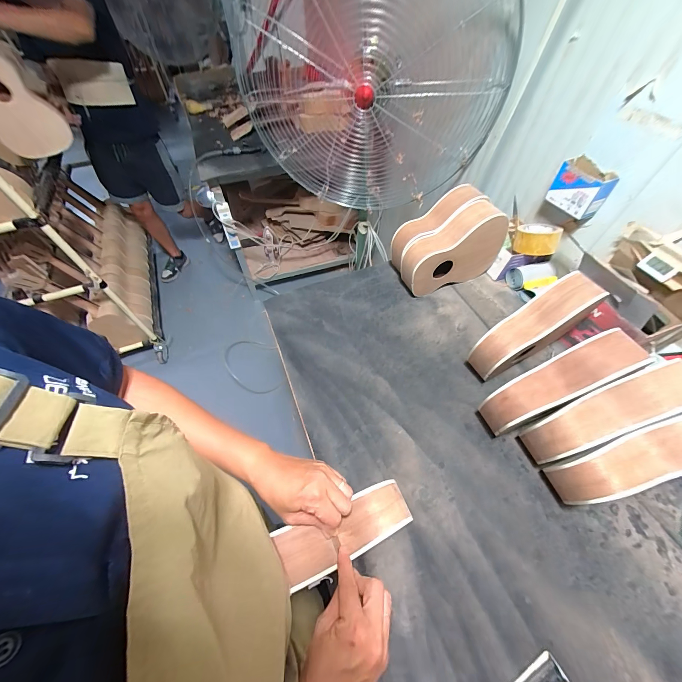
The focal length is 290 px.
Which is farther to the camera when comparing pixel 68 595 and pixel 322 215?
pixel 322 215

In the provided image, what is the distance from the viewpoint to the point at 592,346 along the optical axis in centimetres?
47.9

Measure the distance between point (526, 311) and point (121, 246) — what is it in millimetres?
2017

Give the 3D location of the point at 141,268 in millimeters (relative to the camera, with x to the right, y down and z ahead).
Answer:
(-1173, -424, 1694)

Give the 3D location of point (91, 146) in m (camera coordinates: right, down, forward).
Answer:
(-1.107, -0.863, 1.283)

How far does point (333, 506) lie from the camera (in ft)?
1.178

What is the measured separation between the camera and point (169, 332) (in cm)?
177.1

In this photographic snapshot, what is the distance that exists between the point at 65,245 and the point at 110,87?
634 mm

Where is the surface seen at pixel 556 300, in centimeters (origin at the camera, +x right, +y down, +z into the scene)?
(41.1, -7.7, 55.2)

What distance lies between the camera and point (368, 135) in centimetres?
91.0

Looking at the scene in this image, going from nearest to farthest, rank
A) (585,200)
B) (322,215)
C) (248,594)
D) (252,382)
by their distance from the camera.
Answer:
(248,594) → (585,200) → (252,382) → (322,215)

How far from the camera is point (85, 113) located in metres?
1.158

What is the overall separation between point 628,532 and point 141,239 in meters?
2.429

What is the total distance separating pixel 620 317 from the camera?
0.588 m

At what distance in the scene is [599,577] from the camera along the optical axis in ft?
1.535

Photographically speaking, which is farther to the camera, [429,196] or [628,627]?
[429,196]

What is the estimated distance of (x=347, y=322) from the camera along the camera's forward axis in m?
0.755

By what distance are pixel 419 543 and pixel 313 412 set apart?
0.304 m

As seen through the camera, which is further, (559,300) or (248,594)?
(559,300)

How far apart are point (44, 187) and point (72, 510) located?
4.994 ft

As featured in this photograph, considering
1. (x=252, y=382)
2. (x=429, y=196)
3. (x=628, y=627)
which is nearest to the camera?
(x=628, y=627)

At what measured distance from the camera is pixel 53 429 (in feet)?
0.528

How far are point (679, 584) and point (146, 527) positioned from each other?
2.507ft
